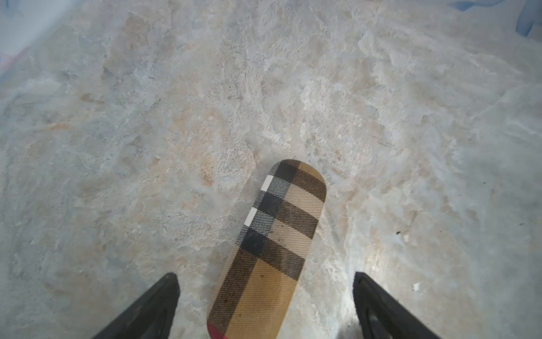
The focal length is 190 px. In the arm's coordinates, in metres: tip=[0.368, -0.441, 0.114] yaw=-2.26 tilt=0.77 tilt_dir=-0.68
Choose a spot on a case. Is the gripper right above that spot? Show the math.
Case: pixel (279, 234)
Going straight down, the gripper lands at: (268, 262)
Gap right in the picture ≈ 0.009 m
Gap up in the picture ≈ 0.020 m
Picture right, in the arm's axes = (cos(yaw), sin(yaw)) = (cos(-2.26), sin(-2.26)) = (-0.636, -0.772)
Picture up, in the arm's axes = (-sin(yaw), cos(yaw)) = (0.772, -0.636)
Move = gap right × picture right + gap up × picture up = 0.009 × (-0.636, -0.772) + 0.020 × (0.772, -0.636) = (0.010, -0.020) m
New position = tip + move = (0.368, -0.441) + (0.010, -0.020) = (0.378, -0.461) m
Length of the move = √(0.010² + (-0.020)²) = 0.022 m
Lined up (within 0.02 m)? 0.022 ≥ 0.02, so no
